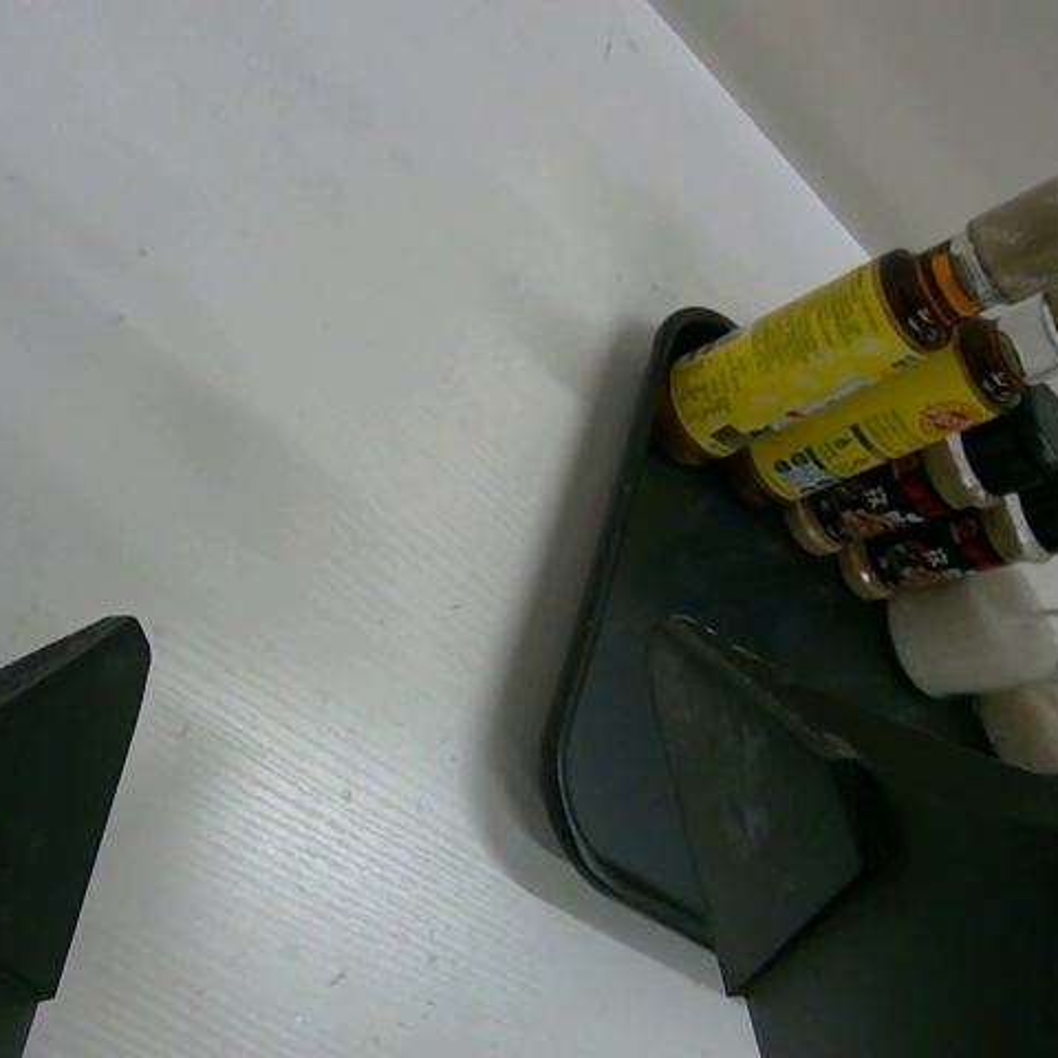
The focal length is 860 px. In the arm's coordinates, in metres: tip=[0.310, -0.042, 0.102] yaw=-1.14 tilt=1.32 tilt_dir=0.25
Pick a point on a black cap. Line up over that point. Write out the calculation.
Black cap: pixel (1021, 450)
Where the gripper would land: (199, 716)
Offset right in the picture ≈ 0.257 m
Offset up in the picture ≈ 0.105 m
Picture right, in the arm's axes = (cos(yaw), sin(yaw)) = (cos(-1.14), sin(-1.14)) = (0.418, -0.909)
Picture up, in the arm's axes = (-sin(yaw), cos(yaw)) = (0.909, 0.418)
Move = offset right * picture right + offset up * picture up = 0.257 * (0.418, -0.909) + 0.105 * (0.909, 0.418) = (0.203, -0.190) m
New position = tip + move = (0.310, -0.042) + (0.203, -0.190) = (0.513, -0.232) m
Distance to move = sqrt(0.203^2 + (-0.190)^2) = 0.278 m
Already lined up (within 0.02 m)? 0.278 >= 0.02, so no
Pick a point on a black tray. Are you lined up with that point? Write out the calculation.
Black tray: pixel (684, 549)
Where the gripper would land: (199, 716)
Offset right in the picture ≈ 0.189 m
Offset up in the picture ≈ 0.084 m
Picture right, in the arm's axes = (cos(yaw), sin(yaw)) = (cos(-1.14), sin(-1.14)) = (0.418, -0.909)
Picture up, in the arm's axes = (-sin(yaw), cos(yaw)) = (0.909, 0.418)
Move = offset right * picture right + offset up * picture up = 0.189 * (0.418, -0.909) + 0.084 * (0.909, 0.418) = (0.155, -0.137) m
New position = tip + move = (0.310, -0.042) + (0.155, -0.137) = (0.465, -0.179) m
Distance to move = sqrt(0.155^2 + (-0.137)^2) = 0.207 m
Lined up (within 0.02 m)? 0.207 >= 0.02, so no
